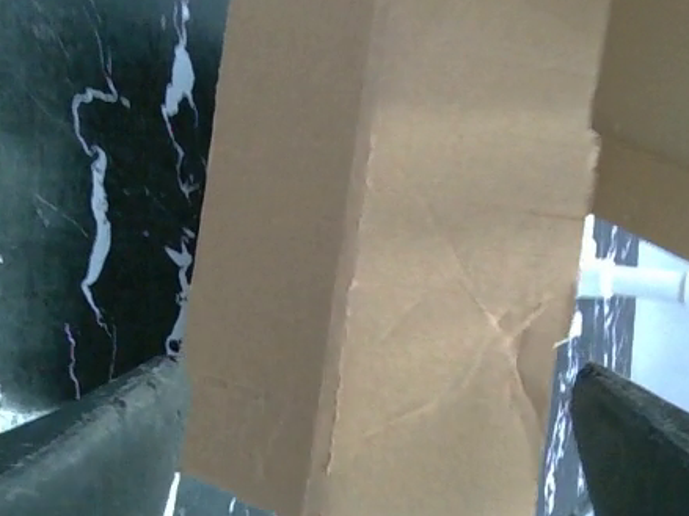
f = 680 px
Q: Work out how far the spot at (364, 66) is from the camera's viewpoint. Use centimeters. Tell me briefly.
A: 17.7 cm.
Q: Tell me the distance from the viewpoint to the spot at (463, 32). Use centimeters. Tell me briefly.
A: About 17.5 cm from the camera.
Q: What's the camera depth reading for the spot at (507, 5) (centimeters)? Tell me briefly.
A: Depth: 17.5 cm.
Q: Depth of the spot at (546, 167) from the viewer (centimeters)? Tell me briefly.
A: Depth: 17.4 cm.
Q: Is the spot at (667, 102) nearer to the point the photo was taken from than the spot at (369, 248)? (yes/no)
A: No.
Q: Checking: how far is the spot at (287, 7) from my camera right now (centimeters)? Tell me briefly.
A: 19.4 cm, roughly.
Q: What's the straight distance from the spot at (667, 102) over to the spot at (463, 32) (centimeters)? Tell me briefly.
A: Roughly 16.5 cm in a straight line.
